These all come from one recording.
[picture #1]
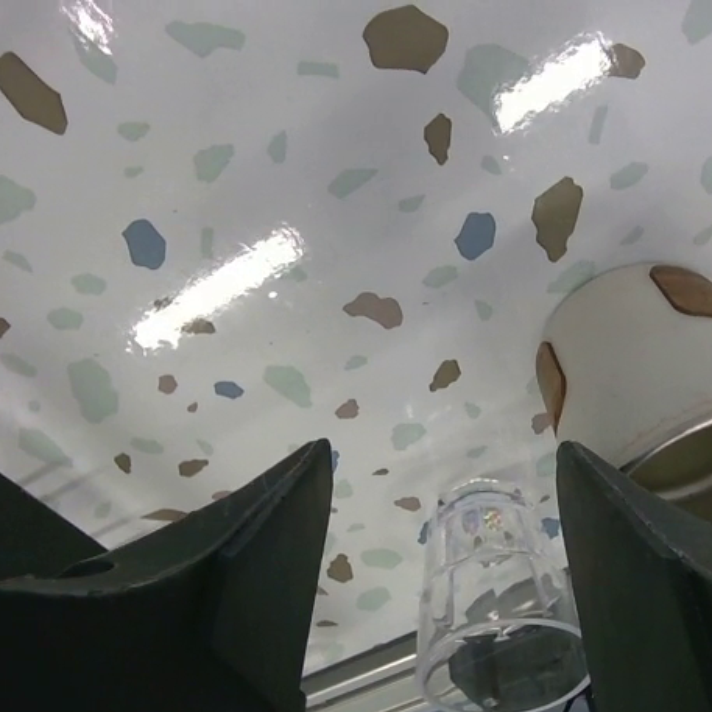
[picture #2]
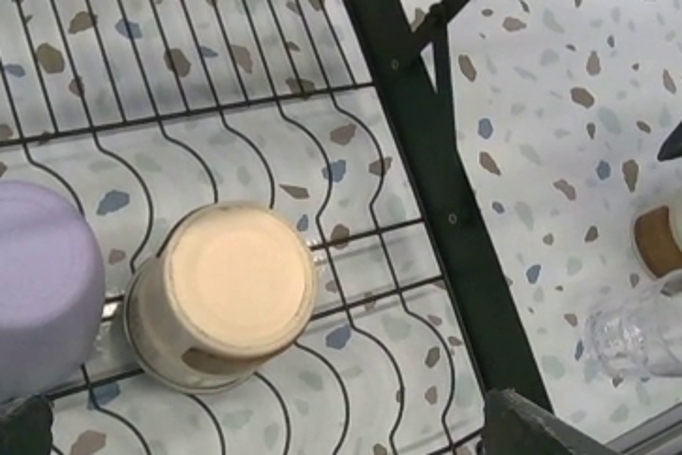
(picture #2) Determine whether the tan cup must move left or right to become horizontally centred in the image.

right

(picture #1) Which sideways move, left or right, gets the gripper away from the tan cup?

left

